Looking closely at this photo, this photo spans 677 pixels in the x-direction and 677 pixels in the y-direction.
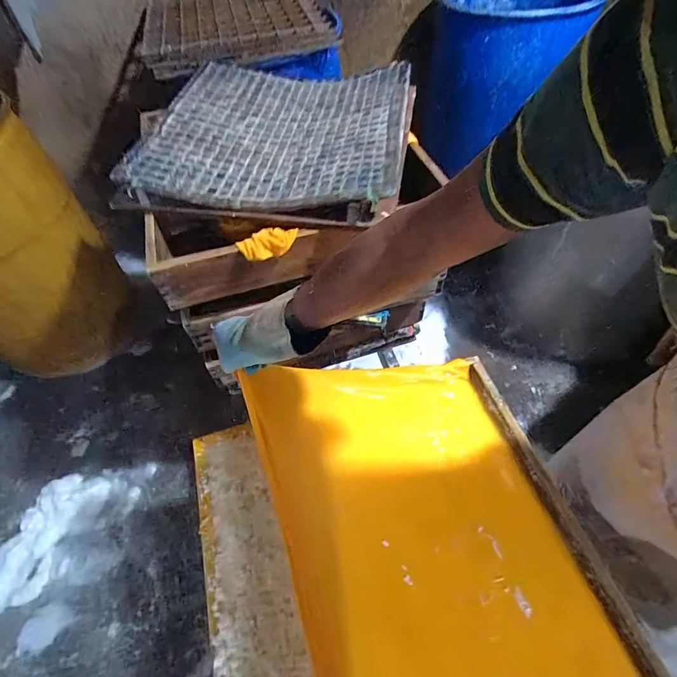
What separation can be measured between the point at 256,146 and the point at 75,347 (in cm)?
117.8

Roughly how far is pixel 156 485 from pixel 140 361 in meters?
0.517

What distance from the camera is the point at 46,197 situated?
1250 mm

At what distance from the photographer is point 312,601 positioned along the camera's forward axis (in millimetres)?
527

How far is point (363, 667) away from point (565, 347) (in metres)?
1.395

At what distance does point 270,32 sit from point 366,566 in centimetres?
129.4

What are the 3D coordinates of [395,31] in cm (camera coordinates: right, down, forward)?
(24.8, -132.3, 168.6)

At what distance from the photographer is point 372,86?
85.3 cm

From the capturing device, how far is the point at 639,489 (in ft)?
1.820

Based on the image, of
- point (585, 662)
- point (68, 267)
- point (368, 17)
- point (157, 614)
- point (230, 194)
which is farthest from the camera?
point (368, 17)

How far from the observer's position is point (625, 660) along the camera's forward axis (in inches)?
19.58

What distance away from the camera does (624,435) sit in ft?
1.993

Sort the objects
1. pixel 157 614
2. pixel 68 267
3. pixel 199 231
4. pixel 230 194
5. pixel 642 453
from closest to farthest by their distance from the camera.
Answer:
pixel 642 453, pixel 230 194, pixel 199 231, pixel 157 614, pixel 68 267

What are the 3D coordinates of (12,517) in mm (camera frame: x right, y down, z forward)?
(-1046, 576, 1255)

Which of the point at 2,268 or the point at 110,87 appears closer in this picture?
the point at 2,268

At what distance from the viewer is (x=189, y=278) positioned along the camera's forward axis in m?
0.653

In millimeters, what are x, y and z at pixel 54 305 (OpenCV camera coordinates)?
(-969, -114, 1337)

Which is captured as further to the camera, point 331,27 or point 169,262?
point 331,27

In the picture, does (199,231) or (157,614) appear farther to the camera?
(157,614)

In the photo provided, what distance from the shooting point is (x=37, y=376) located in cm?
153.2

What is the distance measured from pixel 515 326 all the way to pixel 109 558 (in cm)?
163.8

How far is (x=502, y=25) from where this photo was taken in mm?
1279

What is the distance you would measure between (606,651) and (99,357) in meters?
1.701
